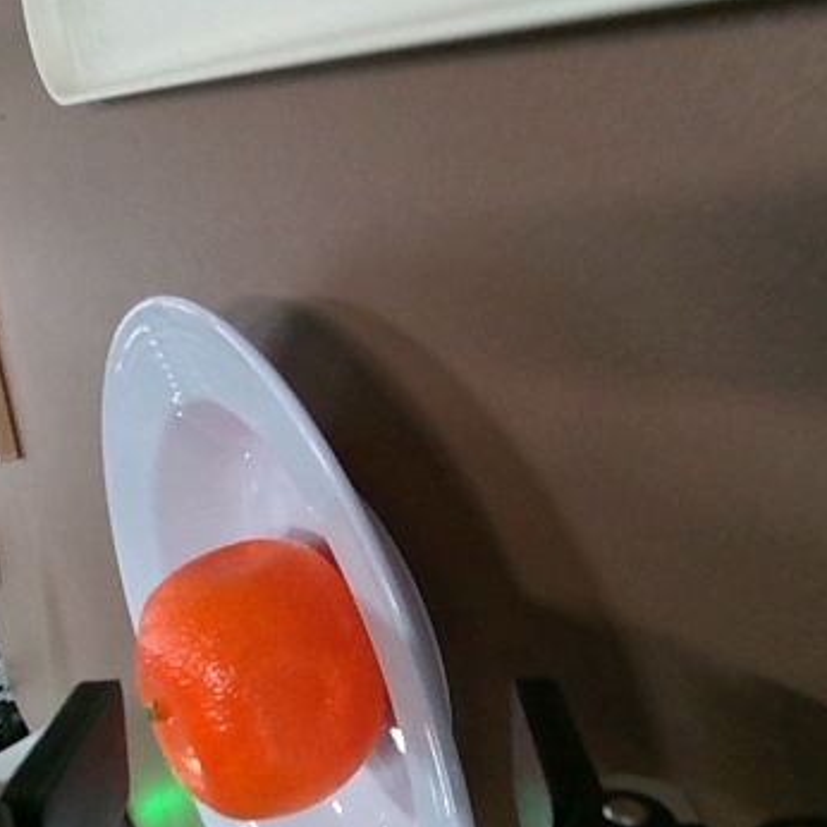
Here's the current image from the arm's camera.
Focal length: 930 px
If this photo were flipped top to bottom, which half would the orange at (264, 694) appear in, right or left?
left

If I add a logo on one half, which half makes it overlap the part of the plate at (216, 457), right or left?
left

